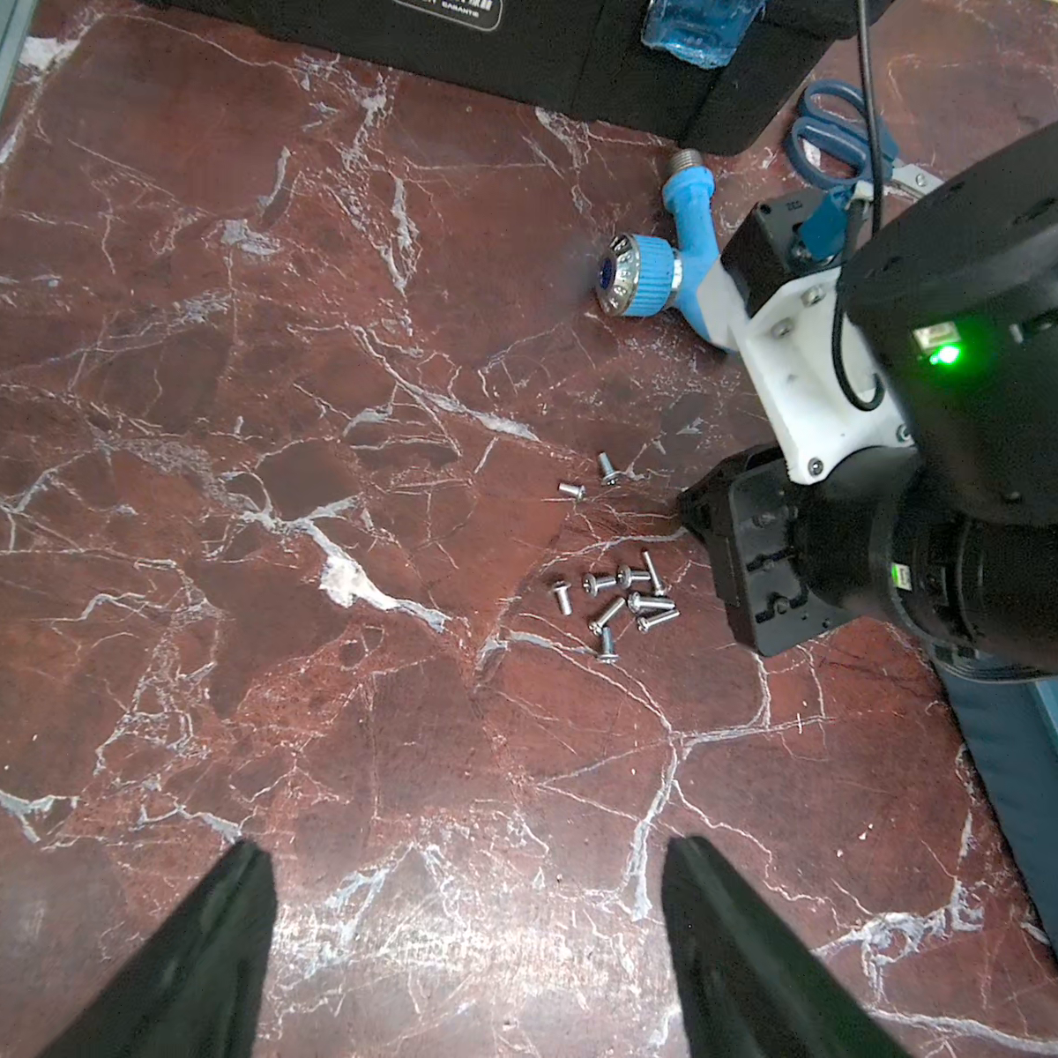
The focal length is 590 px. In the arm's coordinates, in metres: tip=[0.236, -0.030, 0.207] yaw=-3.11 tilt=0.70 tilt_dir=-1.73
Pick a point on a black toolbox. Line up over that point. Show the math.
Black toolbox: pixel (548, 53)
Spot straight below the gripper: (406, 733)
Error right in the image ≈ 0.068 m
Error up in the image ≈ 0.329 m
Image right, in the arm's axes = (cos(yaw), sin(yaw)) = (cos(-3.11), sin(-3.11)) = (-1.000, -0.032)
Image up, in the arm's axes = (-sin(yaw), cos(yaw)) = (0.032, -1.000)
Move = error right × image right + error up × image up = 0.068 × (-1.000, -0.032) + 0.329 × (0.032, -1.000) = (-0.057, -0.331) m
Target = tip + move = (0.236, -0.030) + (-0.057, -0.331) = (0.179, -0.361) m
Length of the move = √((-0.057)² + (-0.331)²) = 0.336 m
Lined up to begin with (within 0.02 m)? 0.336 ≥ 0.02, so no
